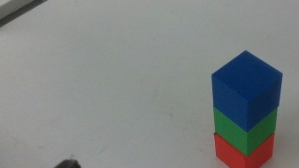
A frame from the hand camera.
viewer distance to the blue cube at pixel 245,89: 37.1 centimetres.
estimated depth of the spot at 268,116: 40.9 centimetres.
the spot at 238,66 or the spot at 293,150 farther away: The spot at 293,150.
